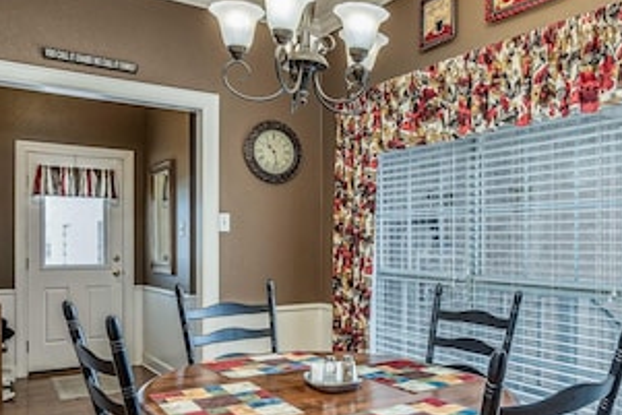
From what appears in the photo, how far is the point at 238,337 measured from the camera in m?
2.81

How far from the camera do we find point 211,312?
2.83 metres

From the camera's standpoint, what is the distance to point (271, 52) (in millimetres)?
4245

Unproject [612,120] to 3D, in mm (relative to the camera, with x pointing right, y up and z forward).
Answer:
(1211, 350, 2421)

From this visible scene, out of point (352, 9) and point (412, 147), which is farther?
point (412, 147)

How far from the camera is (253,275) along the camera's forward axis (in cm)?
414

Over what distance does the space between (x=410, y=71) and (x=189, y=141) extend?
241 cm

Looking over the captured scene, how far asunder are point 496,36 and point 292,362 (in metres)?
1.78

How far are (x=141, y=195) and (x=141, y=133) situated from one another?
2.02 ft

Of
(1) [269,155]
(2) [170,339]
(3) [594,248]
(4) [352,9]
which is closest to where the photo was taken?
(4) [352,9]

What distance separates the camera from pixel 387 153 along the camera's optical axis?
3744 millimetres

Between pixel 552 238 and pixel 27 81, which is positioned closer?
pixel 552 238

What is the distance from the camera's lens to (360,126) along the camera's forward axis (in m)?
3.81

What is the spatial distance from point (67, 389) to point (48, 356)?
0.89 meters

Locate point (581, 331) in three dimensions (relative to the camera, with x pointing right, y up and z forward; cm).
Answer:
(115, -52, 252)

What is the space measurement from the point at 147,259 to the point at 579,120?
187 inches

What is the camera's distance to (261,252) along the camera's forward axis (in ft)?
13.7

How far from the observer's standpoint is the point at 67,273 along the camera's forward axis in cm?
633

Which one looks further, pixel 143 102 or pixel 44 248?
pixel 44 248

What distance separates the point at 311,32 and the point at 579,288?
1481mm

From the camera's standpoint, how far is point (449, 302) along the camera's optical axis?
3252mm

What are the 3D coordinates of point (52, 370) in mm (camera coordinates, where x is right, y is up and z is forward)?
(-2332, -1524, 6189)

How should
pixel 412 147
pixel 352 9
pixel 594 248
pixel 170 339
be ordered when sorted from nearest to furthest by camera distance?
1. pixel 352 9
2. pixel 594 248
3. pixel 412 147
4. pixel 170 339
